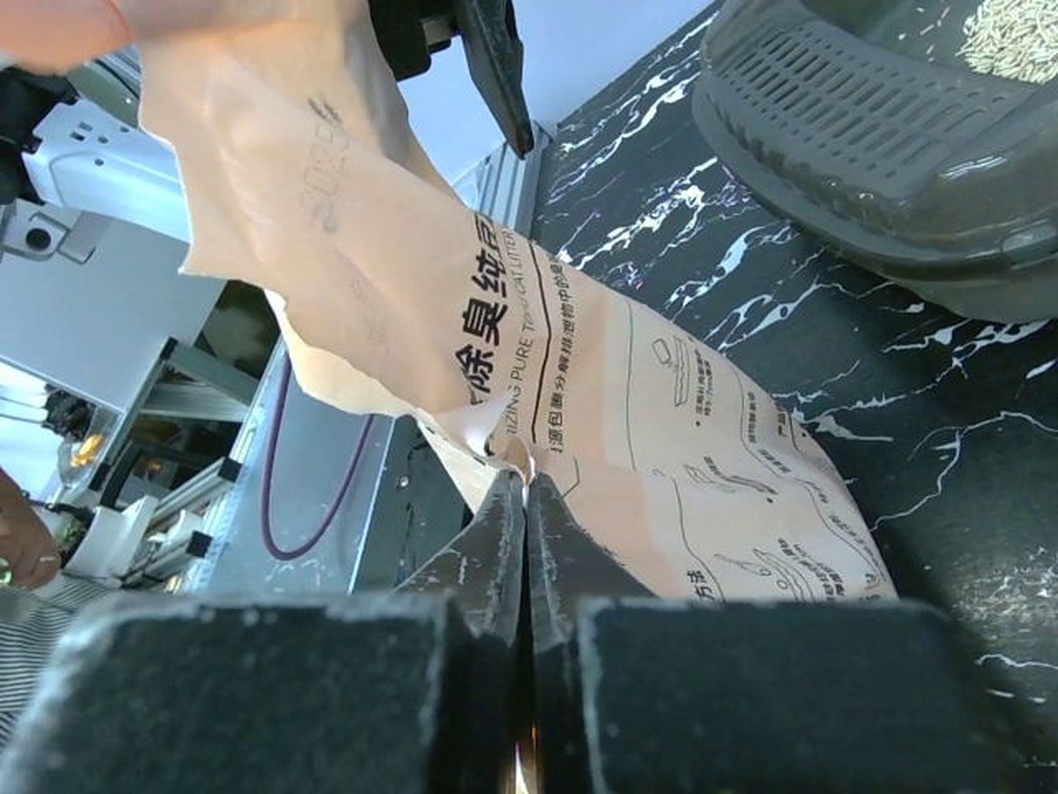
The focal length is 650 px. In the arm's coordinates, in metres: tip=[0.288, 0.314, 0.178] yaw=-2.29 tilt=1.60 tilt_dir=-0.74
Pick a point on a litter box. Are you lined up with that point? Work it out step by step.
Litter box: at (850, 114)
Where the gripper would land if lowered vertically: (825, 678)
Offset right in the picture ≈ 0.104 m
Offset up in the picture ≈ 0.171 m
Picture right, in the arm's axes = (cos(yaw), sin(yaw)) = (cos(-2.29), sin(-2.29)) = (-0.659, -0.752)
Picture up, in the arm's axes = (-sin(yaw), cos(yaw)) = (0.752, -0.659)
Move = offset right × picture right + offset up × picture up = 0.104 × (-0.659, -0.752) + 0.171 × (0.752, -0.659) = (0.060, -0.191) m
New position = tip + move = (0.288, 0.314) + (0.060, -0.191) = (0.348, 0.123) m
Length of the move = √(0.060² + (-0.191)²) = 0.200 m
Lined up (within 0.02 m)? 0.200 ≥ 0.02, so no
